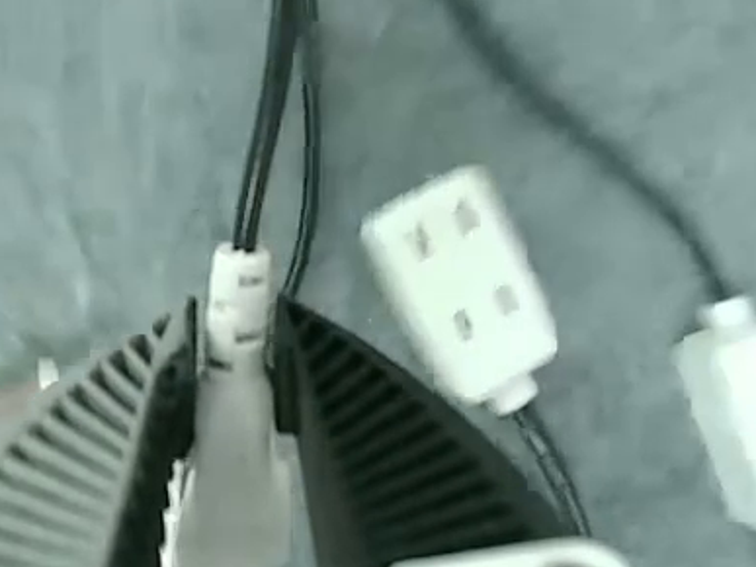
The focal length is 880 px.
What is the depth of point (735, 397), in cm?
20.9
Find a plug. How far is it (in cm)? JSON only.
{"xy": [446, 247], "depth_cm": 20.5}
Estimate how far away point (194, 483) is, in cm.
12.5
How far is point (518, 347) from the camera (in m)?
0.21
